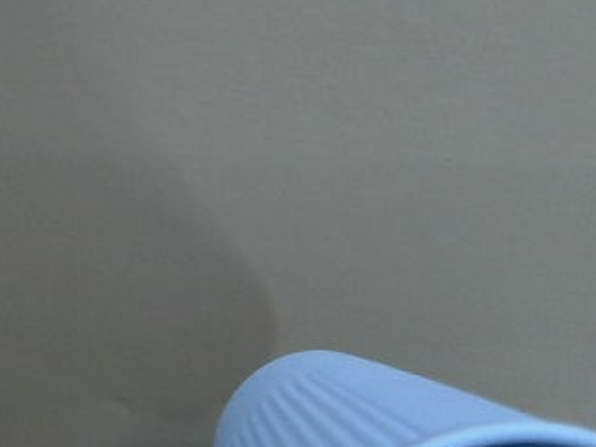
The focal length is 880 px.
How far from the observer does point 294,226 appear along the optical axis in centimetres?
28.2

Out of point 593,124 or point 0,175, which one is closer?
point 0,175

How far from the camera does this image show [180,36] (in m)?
0.266

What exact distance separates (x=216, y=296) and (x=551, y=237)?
0.367ft

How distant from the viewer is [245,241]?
0.916ft

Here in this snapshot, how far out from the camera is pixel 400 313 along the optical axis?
29.4 cm

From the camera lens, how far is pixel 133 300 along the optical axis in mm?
273

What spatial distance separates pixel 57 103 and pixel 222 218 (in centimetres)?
6.2

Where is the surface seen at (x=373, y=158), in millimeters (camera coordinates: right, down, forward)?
(24, -21, 285)

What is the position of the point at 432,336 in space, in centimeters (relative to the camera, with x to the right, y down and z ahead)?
(4.3, 3.6, 29.8)

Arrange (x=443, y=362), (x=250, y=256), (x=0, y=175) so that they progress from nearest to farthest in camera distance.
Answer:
1. (x=0, y=175)
2. (x=250, y=256)
3. (x=443, y=362)

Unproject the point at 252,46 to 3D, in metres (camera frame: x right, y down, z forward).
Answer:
(-0.014, -0.055, 0.271)

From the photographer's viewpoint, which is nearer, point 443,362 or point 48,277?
point 48,277

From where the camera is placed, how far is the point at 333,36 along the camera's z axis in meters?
0.277

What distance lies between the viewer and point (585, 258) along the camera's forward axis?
0.306m

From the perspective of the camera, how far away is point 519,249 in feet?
0.986

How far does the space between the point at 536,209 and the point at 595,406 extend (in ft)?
0.231

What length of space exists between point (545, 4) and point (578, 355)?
116mm

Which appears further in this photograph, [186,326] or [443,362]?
[443,362]

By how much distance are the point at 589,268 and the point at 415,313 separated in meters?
0.061

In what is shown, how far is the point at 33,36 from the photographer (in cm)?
25.5

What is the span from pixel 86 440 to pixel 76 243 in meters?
0.062

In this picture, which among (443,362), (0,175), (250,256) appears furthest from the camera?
(443,362)
